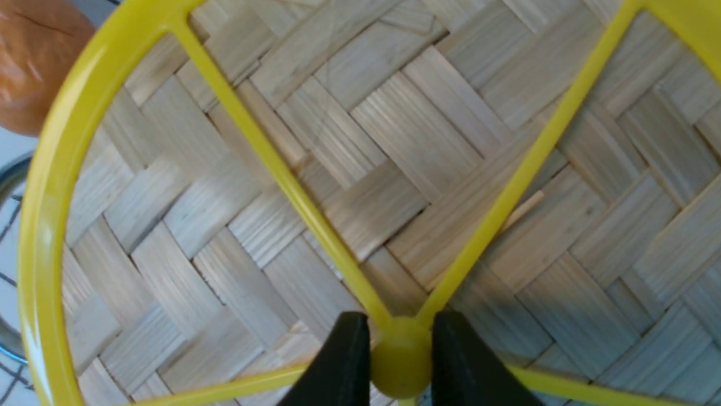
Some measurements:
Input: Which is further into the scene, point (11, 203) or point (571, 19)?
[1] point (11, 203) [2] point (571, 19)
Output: 1
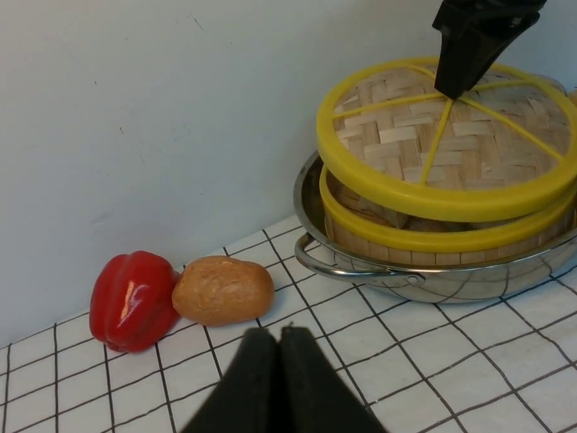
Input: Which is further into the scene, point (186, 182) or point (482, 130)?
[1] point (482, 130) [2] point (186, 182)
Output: 2
